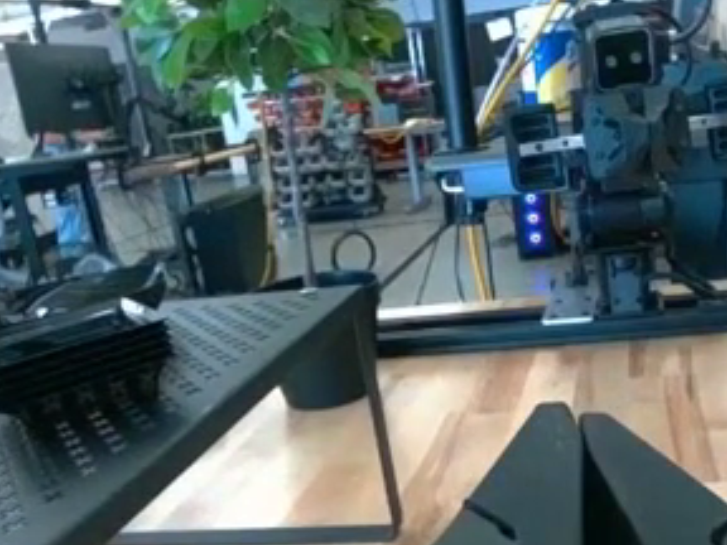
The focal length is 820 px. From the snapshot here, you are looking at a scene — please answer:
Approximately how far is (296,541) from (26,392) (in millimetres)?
259

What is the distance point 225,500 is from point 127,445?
35.4 cm

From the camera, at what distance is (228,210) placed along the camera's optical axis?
187.19 inches

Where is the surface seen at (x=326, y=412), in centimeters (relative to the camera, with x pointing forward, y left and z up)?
(77.4, 3.1, -13.1)

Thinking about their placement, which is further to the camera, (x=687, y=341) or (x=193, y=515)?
(x=687, y=341)

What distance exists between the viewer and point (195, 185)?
507.7 centimetres

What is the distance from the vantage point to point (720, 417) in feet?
2.083

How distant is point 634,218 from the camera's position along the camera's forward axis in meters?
0.748

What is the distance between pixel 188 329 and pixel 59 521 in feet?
0.634

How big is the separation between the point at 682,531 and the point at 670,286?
3.017ft

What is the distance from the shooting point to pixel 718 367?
2.388ft

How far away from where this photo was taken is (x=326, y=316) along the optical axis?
17.56 inches

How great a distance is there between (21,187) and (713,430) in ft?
15.326

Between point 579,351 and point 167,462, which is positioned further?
point 579,351

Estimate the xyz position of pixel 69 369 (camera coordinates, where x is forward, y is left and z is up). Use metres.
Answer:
(0.366, 0.120, -0.041)

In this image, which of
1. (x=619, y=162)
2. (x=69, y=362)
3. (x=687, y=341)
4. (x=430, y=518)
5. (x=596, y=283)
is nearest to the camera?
(x=69, y=362)

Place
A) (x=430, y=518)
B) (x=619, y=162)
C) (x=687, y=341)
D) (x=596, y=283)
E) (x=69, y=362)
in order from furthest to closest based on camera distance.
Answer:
(x=596, y=283)
(x=687, y=341)
(x=619, y=162)
(x=430, y=518)
(x=69, y=362)

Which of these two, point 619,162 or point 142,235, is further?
point 142,235

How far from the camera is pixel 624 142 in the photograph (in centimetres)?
69.8

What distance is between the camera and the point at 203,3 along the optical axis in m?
0.616

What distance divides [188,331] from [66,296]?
59 mm

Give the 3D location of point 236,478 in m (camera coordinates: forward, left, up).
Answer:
(0.677, 0.099, -0.165)

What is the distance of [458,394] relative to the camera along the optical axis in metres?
0.807
